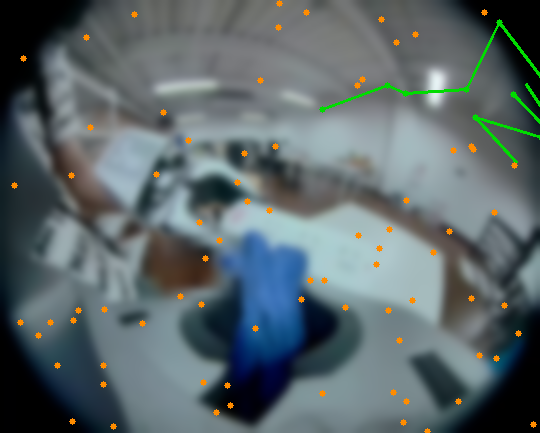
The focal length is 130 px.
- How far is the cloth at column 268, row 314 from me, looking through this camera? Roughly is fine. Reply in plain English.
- Looks like 6 centimetres.
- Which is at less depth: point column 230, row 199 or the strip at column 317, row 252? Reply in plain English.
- I'd say the strip at column 317, row 252.
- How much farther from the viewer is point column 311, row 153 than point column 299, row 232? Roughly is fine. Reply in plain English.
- Just about 428 centimetres.
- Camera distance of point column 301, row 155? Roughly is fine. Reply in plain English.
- Estimated at 333 centimetres.
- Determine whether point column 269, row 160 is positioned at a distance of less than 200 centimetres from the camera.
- No.
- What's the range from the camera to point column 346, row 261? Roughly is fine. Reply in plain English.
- Approximately 10 centimetres.
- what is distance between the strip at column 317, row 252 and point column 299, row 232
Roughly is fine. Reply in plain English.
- roughly 3 centimetres
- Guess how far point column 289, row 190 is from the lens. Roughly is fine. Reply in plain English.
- Estimated at 314 centimetres.
